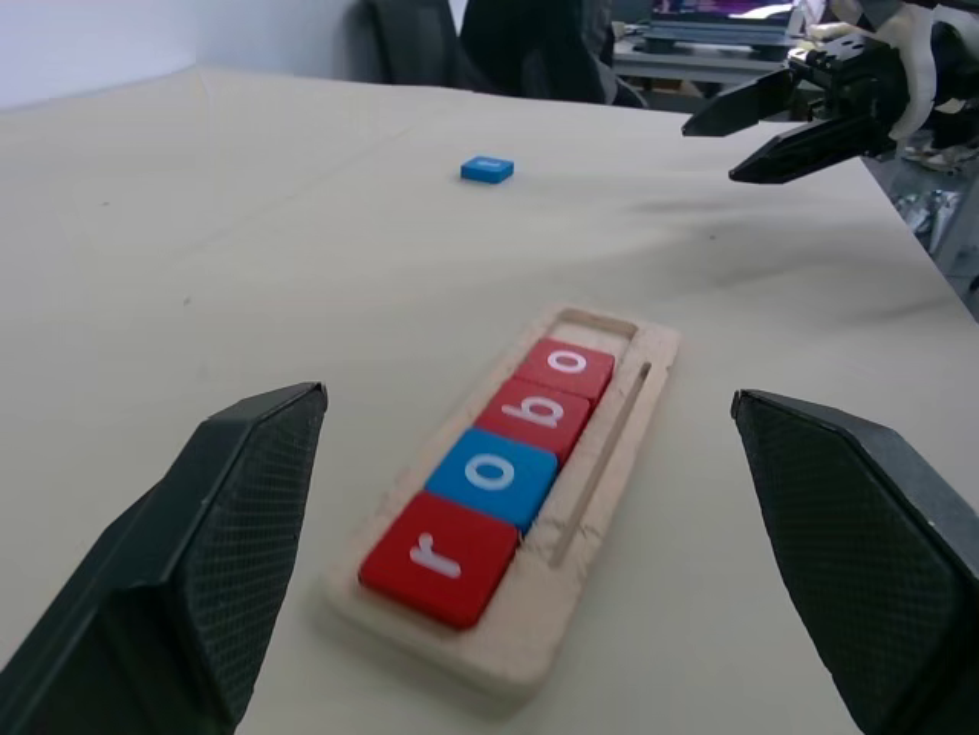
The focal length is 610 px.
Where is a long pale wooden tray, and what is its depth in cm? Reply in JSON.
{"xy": [505, 654], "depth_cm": 12.9}
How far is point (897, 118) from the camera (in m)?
0.309
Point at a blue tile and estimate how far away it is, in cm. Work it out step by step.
Position in the image: (494, 475)
Opposite edges: (448, 454), (545, 496)
Span in pixels = √((545 - 448)² + (496 - 454)²) = 106 px
Actual span ≈ 3.1 cm
Distance from the camera = focal length × actual span / span in pixels = 610 × 3.1 / 106 = 17.8 cm
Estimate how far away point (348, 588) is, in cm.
14.2
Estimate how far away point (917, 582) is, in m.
0.062
